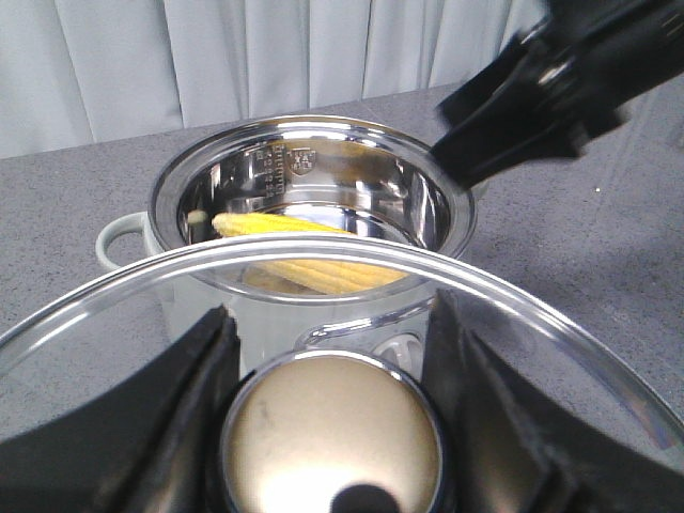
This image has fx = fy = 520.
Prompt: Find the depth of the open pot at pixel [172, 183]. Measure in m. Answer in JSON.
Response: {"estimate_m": 0.388}

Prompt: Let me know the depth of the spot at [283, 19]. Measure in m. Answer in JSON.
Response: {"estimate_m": 0.713}

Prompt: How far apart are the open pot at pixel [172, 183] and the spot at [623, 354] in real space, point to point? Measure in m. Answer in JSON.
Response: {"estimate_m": 0.394}

